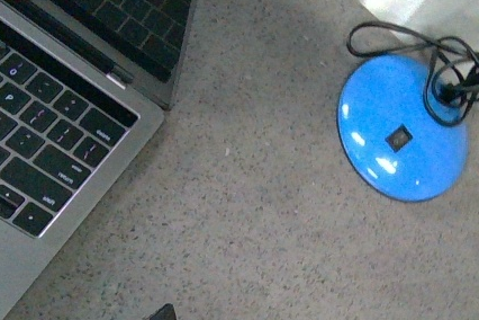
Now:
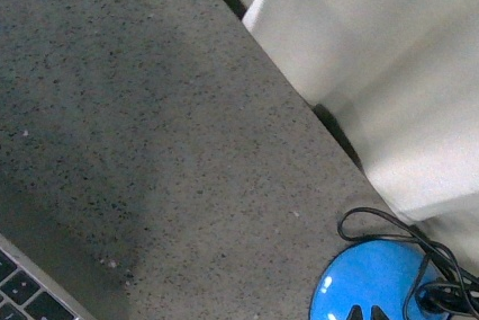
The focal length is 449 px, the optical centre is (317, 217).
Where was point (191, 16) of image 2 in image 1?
out of view
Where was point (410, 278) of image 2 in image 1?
[424, 79]
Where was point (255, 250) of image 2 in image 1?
[276, 71]
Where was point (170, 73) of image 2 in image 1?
out of view
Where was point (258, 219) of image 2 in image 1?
[272, 43]
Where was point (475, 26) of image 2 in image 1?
out of view
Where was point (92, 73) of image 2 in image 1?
out of view
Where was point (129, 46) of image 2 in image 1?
out of view
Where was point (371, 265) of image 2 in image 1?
[385, 73]
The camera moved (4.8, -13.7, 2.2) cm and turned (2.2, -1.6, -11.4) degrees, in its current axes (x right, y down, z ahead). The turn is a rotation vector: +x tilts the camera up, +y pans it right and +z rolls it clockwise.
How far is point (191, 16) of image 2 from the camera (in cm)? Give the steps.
Match in image 1: out of view, so can't triangulate
Depth ~ 35.9 cm
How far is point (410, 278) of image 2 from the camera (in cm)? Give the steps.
Match in image 1: (424, 79)
Lens distortion: small
Without the rotation = (424, 79) rotated by (-2.2, 1.6, 11.4) degrees = (460, 121)
Shift in y = 121 - 278 = -157 px
Pixels from centre = 121 - 217 = -96 px
Depth = (focal length * move down - pixels from centre * move ahead) / shift = (449 * (-13.7) - (-96) * 2.2) / (-157) = (-6151.3 - (-211.2)) / (-157) = -5940.1 / (-157) = 37.8 cm
